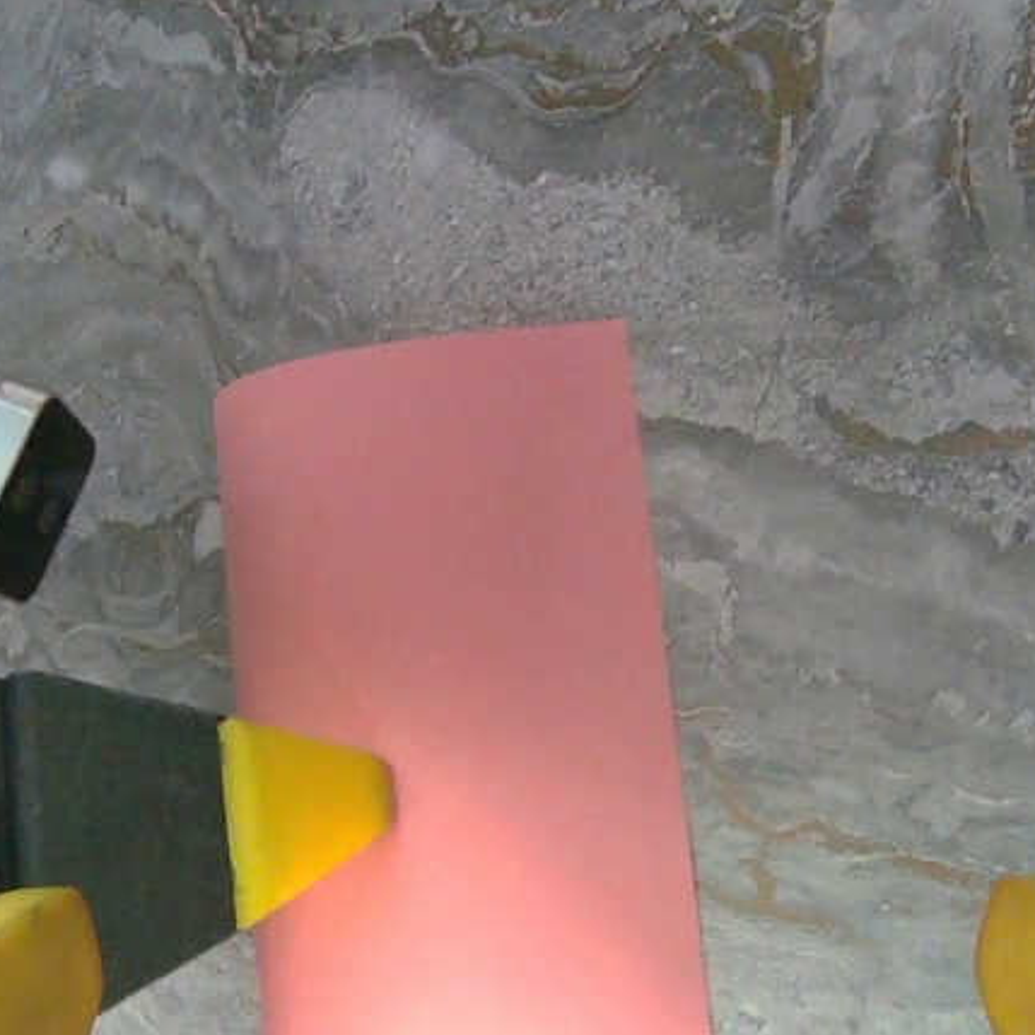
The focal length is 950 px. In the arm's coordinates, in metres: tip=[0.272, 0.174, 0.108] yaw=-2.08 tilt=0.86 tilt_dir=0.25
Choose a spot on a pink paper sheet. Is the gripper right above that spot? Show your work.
Pink paper sheet: at (486, 987)
Going straight down, the gripper lands at: (868, 824)
Gap right in the image ~ -0.082 m
Gap up in the image ~ -0.038 m
Image right, in the arm's axes = (cos(yaw), sin(yaw)) = (cos(-2.08), sin(-2.08)) = (-0.487, -0.873)
Image up, in the arm's axes = (-sin(yaw), cos(yaw)) = (0.873, -0.487)
Move = gap right * image right + gap up * image up = -0.082 * (-0.487, -0.873) + (-0.038) * (0.873, -0.487) = (0.007, 0.090) m
New position = tip + move = (0.272, 0.174) + (0.007, 0.090) = (0.279, 0.264) m
Length of the move = sqrt(0.007**2 + 0.090**2) = 0.090 m
Lined up (within 0.02 m)? 0.090 >= 0.02, so no
